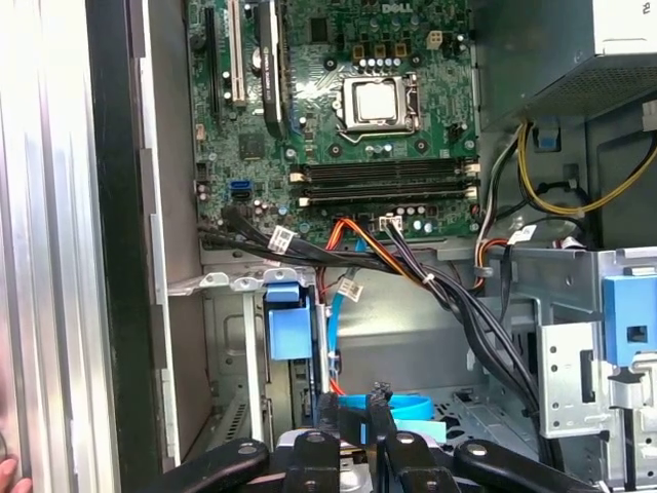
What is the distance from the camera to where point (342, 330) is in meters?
0.373

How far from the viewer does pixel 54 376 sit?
0.363 m

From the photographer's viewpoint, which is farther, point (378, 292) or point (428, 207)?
point (378, 292)

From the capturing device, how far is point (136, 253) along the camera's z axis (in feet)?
0.627

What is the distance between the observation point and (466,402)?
0.362 m

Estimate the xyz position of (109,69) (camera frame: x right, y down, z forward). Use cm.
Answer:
(-10.3, -8.5, 18.9)

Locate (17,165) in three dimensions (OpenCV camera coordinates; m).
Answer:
(-0.278, -0.076, 0.359)

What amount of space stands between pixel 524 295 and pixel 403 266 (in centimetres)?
8.9

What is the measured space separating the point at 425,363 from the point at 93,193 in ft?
1.115

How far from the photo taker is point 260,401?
0.218 meters

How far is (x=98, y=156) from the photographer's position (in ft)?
0.621

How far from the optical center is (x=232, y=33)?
13.31 inches

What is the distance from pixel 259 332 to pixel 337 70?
244 millimetres

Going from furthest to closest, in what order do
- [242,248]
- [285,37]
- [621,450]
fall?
[285,37], [242,248], [621,450]

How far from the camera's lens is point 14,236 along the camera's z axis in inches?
14.17

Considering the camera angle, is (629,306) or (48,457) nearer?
(629,306)

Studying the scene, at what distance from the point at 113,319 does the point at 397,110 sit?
0.899ft

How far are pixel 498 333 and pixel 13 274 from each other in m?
0.408

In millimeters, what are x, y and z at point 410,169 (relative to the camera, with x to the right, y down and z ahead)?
(70, -70, 349)

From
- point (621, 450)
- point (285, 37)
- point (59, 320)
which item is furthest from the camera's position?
point (59, 320)

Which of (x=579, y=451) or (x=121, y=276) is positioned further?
(x=579, y=451)

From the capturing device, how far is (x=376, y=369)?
375mm

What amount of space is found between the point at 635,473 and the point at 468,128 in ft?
0.891
